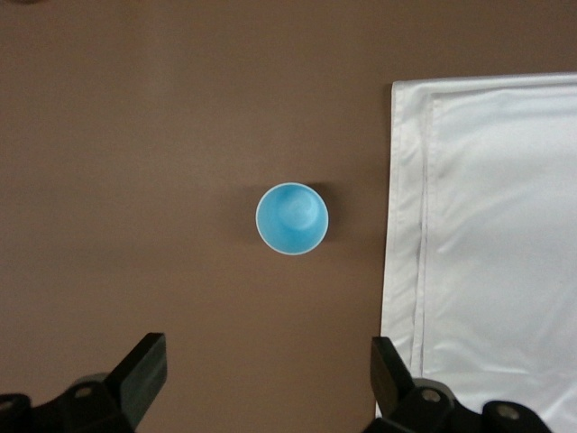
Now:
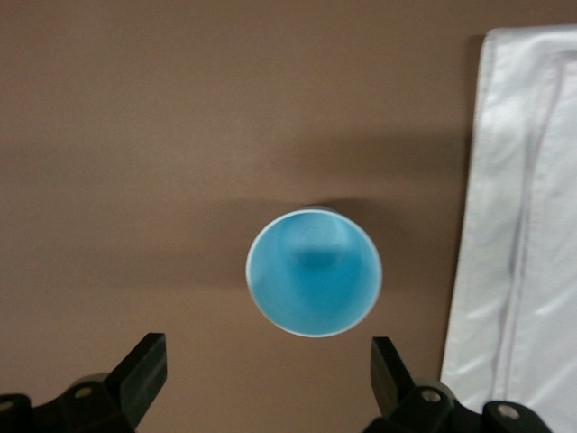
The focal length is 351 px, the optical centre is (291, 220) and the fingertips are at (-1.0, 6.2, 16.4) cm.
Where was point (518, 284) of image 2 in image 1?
[425, 233]
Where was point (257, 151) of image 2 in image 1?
[262, 154]
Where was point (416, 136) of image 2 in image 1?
[357, 143]
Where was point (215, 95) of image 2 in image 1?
[235, 122]
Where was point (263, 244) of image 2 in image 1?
[265, 206]
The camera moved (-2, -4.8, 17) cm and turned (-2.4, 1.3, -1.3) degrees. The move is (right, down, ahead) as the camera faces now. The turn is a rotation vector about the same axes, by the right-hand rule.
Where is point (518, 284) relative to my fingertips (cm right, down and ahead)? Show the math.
Match in image 1: (425, 233)
Lens distortion: small
With the camera's turn undone = (425, 233) rotated by (2.4, -1.3, 1.3) degrees = (416, 221)
Parallax in x = 416 − 518 = -102 px
Pixels from centre = 416 − 291 = 125 px
Depth = (focal length × move right − pixels from centre × move ahead) ÷ parallax = (351 × (-2) − 125 × 17) ÷ (-102) = (-702 − 2125) ÷ (-102) = -2827 ÷ (-102) = 27.7 cm
Right of the camera ≈ 18.2 cm
Down from the camera ≈ 5.1 cm
From the fingertips = (right, down, depth) − fingertips = (18.2, 5.1, 27.7) − (-1.0, 6.2, 16.4) = (19.2, -1.1, 11.3) cm
Would closing now pinch that exact spot? no
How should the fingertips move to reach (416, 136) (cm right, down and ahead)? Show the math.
Match in image 1: (357, 143)
Lens distortion: small
With the camera's turn undone = (357, 143) rotated by (2.4, -1.3, 1.3) degrees = (351, 129)
Parallax in x = 351 − 416 = -65 px
Pixels from centre = 351 − 291 = 60 px
Depth = (focal length × move right − pixels from centre × move ahead) ÷ parallax = (351 × (-2) − 60 × 17) ÷ (-65) = (-702 − 1020) ÷ (-65) = -1722 ÷ (-65) = 26.5 cm
Right of the camera ≈ 9.6 cm
Down from the camera ≈ -6.4 cm
From the fingertips = (right, down, depth) − fingertips = (9.6, -6.4, 26.5) − (-1.0, 6.2, 16.4) = (10.6, -12.6, 10.1) cm
Would closing now pinch that exact spot? no
